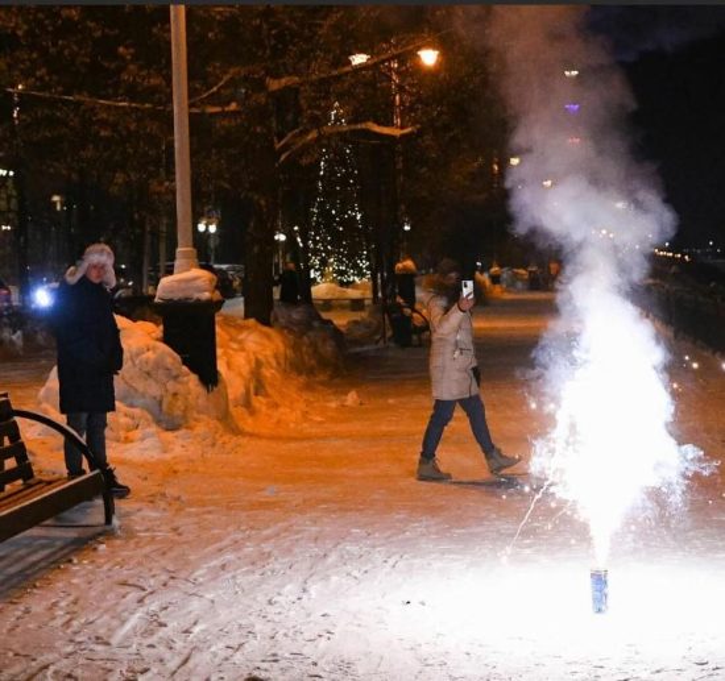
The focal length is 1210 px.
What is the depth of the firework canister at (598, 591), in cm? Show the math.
Edge pixels: (598, 569), (600, 614)
True size ≈ 22.3 cm
Apparent size = sqrt((600 - 598)^2 + (614 - 569)^2) = 45 px
Distance = focal length * true size / apparent size = 1210 * 22.3 / 45 = 599.6 cm
